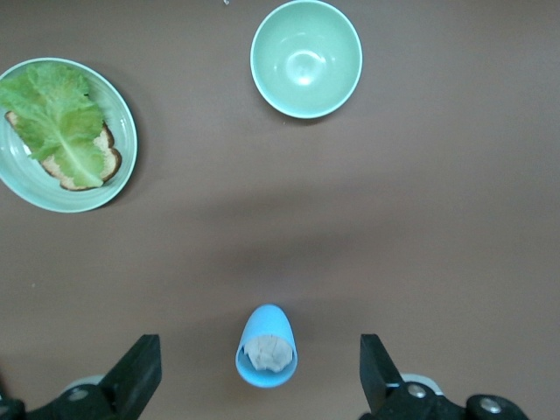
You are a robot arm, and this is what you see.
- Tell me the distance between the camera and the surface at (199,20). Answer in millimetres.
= 442
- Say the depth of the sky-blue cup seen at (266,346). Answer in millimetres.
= 460
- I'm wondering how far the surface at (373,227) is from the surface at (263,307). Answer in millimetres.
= 204
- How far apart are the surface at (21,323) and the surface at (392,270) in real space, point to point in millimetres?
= 578
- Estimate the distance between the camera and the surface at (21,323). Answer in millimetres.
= 520
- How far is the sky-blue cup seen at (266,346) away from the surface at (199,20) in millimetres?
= 443
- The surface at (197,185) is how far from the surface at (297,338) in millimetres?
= 283
